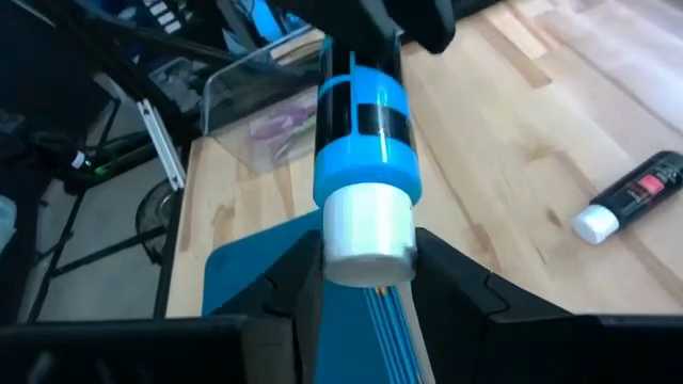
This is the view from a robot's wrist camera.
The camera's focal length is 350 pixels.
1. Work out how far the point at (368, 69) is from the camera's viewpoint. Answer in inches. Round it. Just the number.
4
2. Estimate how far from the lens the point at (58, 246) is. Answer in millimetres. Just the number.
2045
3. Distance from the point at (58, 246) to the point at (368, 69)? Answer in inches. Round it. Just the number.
102
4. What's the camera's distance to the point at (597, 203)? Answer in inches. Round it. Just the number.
12
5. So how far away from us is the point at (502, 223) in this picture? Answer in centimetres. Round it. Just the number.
34
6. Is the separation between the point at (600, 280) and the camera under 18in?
yep
